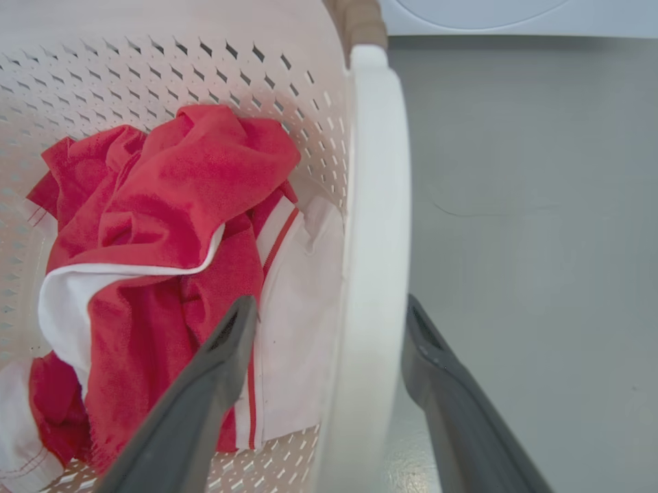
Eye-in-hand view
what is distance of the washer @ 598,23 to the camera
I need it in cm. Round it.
The depth is 17 cm.
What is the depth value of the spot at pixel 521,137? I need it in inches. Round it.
Depth: 8 in.
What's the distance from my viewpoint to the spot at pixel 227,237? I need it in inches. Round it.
Approximately 6 in.
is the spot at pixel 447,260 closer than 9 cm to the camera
no
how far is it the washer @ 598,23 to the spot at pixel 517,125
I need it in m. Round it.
About 0.06 m apart.
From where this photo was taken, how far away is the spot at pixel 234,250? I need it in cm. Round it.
About 15 cm.
